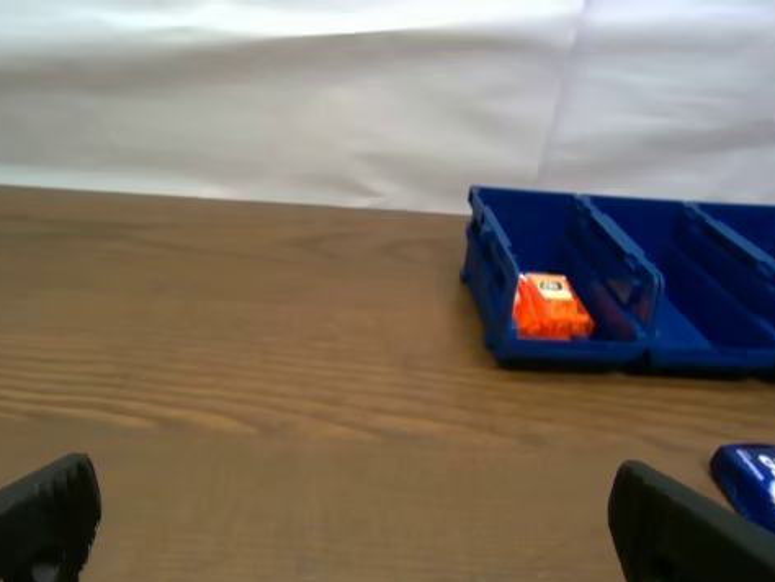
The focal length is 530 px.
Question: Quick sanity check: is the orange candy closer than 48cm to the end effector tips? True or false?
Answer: true

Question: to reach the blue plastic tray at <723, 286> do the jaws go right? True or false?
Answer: true

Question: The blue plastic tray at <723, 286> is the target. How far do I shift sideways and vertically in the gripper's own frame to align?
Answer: 27.8cm right, 10.4cm down

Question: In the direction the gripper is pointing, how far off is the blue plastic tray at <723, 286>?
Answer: around 32.0cm

